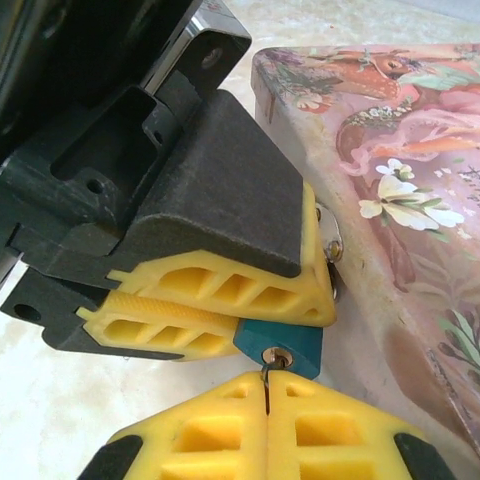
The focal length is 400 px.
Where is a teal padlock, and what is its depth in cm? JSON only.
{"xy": [287, 342], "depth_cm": 10.3}
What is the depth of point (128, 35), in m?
0.070
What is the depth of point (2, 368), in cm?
19.3
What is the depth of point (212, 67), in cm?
14.8
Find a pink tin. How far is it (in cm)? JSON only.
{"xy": [463, 199], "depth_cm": 13.6}
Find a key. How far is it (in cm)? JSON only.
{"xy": [267, 380], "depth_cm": 8.4}
